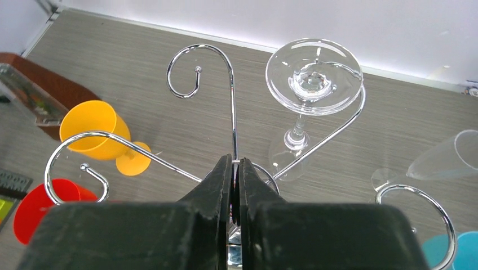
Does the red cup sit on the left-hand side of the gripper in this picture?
yes

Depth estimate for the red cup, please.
13.0 in

